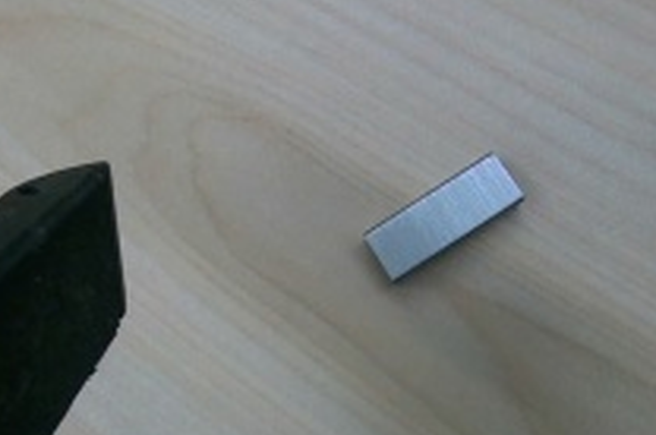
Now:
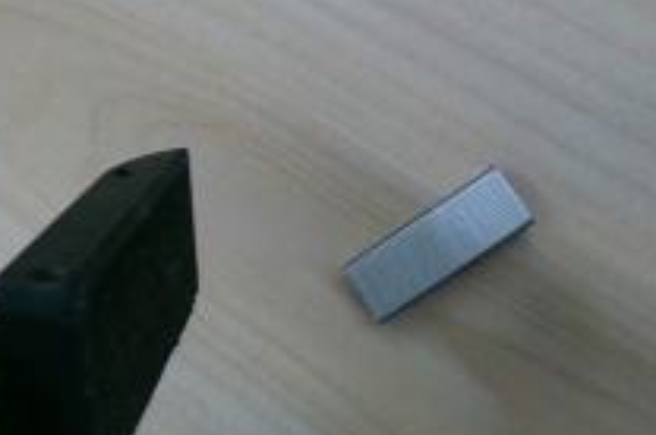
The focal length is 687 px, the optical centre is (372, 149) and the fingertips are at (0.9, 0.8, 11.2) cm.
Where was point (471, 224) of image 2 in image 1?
[471, 201]
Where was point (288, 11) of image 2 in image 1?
[317, 23]
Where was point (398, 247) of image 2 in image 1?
[409, 219]
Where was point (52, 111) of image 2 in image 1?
[112, 105]
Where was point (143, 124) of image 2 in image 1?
[191, 117]
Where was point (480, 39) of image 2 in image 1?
[480, 49]
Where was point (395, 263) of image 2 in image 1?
[407, 233]
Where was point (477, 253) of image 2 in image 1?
[476, 225]
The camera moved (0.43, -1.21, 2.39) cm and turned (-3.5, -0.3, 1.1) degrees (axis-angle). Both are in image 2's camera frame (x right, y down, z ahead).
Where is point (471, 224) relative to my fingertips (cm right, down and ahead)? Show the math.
Same point in image 1: (471, 201)
Lens distortion: small
Without the rotation = (471, 201) rotated by (3.5, 0.3, -1.1) degrees = (475, 157)
Parallax in y = 157 - 224 = -67 px
Pixels from centre = 157 - 149 = 8 px
Depth = (focal length * move down - pixels from centre * move ahead) / parallax = (687 * (-1.21) - 8 * 2.39) / (-67) = (-831.27 - 19.12) / (-67) = -850.39 / (-67) = 12.7 cm
Right of the camera = (x - centre x) * depth / focal length = (471 - 372) * 12.7 / 687 = 1.8 cm
Down from the camera = (y - centre y) * depth / focal length = (224 - 149) * 12.7 / 687 = 1.4 cm
Offset = (right, down, depth) - fingertips = (1.8, 1.4, 12.7) - (0.9, 0.8, 11.2) = (0.9, 0.6, 1.5) cm
Is that point where the fingertips would close? maybe
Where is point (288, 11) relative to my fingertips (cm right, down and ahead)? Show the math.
Same point in image 1: (317, 23)
Lens distortion: small
Without the rotation = (317, 23) rotated by (3.5, 0.3, -1.1) degrees = (317, -20)
Parallax in y = -20 - 11 = -31 px
Pixels from centre = -20 - 149 = -169 px
Depth = (focal length * move down - pixels from centre * move ahead) / parallax = (687 * (-1.21) - (-169) * 2.39) / (-31) = (-831.27 - (-403.91)) / (-31) = -427.36 / (-31) = 13.8 cm
Right of the camera = (x - centre x) * depth / focal length = (288 - 372) * 13.8 / 687 = -1.7 cm
Down from the camera = (y - centre y) * depth / focal length = (11 - 149) * 13.8 / 687 = -2.8 cm
Offset = (right, down, depth) - fingertips = (-1.7, -2.8, 13.8) - (0.9, 0.8, 11.2) = (-2.6, -3.6, 2.6) cm
Is that point where the fingertips would close? no
